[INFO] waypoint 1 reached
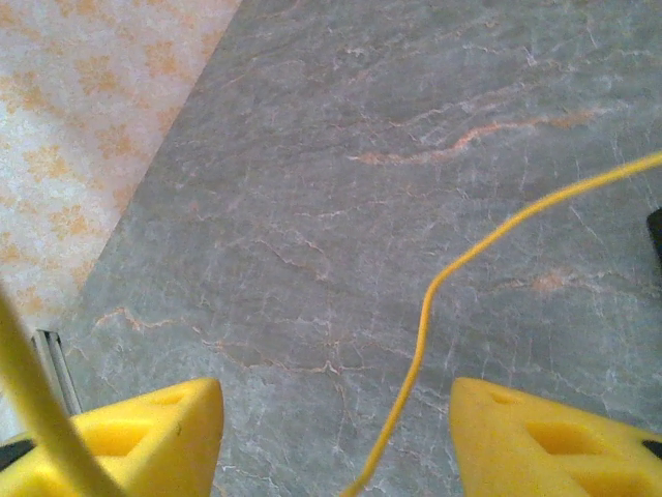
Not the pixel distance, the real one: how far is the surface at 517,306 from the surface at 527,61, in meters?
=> 0.165 m
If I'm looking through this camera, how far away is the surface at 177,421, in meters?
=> 0.071 m
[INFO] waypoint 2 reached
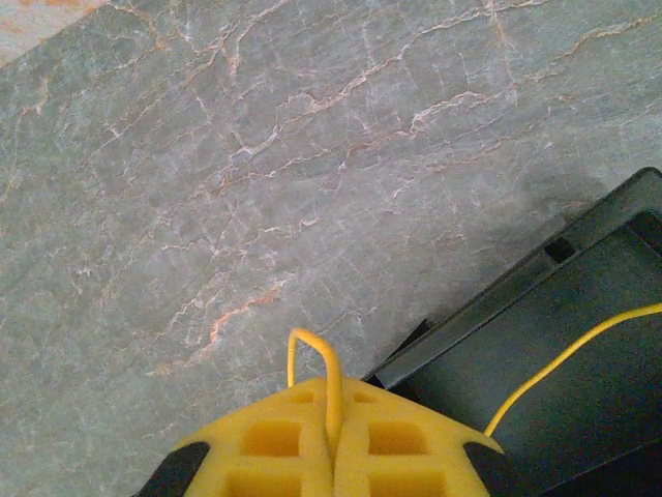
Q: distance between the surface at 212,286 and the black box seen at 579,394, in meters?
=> 0.248 m
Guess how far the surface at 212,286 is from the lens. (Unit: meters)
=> 0.312 m
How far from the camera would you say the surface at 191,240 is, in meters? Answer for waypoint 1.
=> 0.445 m
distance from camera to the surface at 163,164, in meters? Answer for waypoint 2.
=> 0.320 m
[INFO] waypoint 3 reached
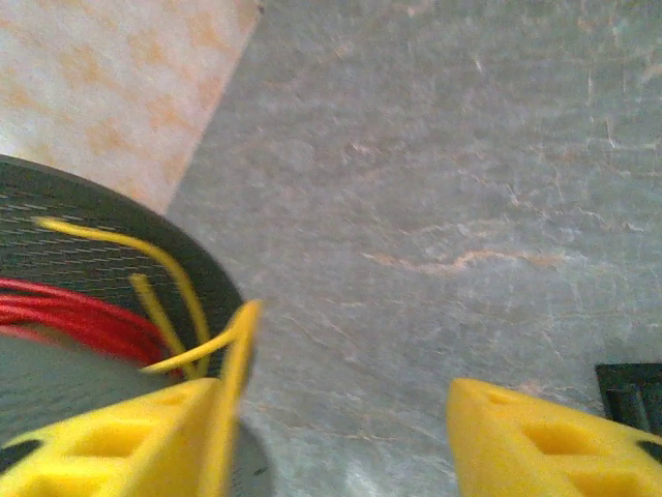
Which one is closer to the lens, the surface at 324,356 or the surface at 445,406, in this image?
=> The surface at 445,406
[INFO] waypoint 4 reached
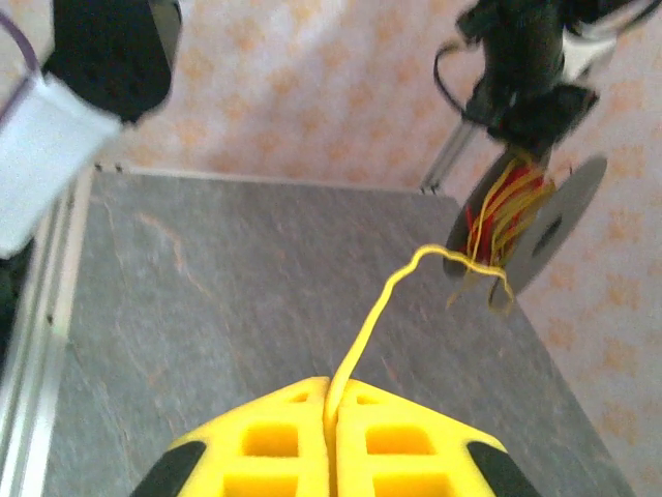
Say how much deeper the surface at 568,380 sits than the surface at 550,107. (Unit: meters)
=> 0.300 m
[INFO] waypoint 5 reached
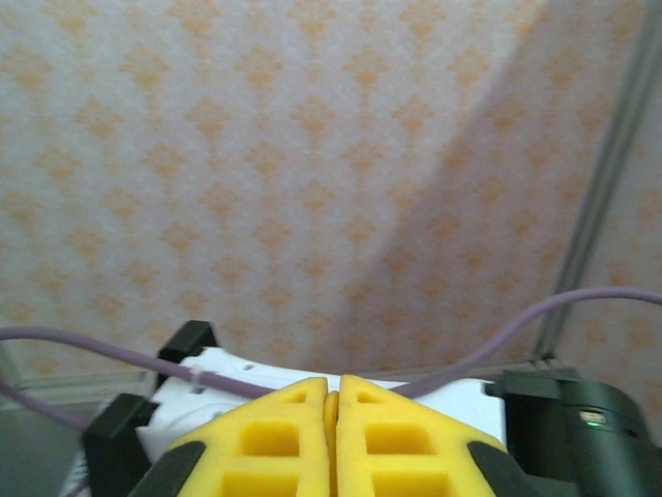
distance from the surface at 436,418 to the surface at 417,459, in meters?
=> 0.013 m
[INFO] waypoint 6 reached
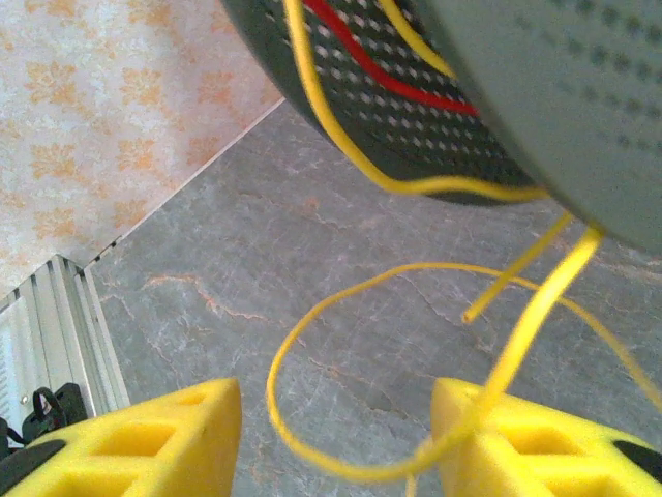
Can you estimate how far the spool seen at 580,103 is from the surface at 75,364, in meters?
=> 0.539 m
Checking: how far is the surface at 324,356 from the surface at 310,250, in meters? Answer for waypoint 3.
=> 0.113 m
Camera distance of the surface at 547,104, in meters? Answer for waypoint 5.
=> 0.596 m
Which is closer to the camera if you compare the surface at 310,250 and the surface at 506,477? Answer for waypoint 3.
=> The surface at 506,477
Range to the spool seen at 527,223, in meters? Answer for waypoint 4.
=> 0.400 m
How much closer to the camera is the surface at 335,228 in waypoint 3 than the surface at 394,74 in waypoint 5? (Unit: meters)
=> 0.112 m
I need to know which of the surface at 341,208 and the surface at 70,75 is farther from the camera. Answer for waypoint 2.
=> The surface at 70,75
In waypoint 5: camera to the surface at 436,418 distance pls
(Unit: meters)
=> 0.072 m
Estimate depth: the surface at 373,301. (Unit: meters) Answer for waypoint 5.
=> 0.740 m
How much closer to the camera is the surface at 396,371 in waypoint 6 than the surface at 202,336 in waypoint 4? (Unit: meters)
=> 0.185 m
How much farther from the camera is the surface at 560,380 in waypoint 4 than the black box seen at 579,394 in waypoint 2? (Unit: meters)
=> 0.444 m
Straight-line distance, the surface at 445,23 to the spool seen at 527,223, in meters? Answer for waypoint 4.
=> 0.441 m
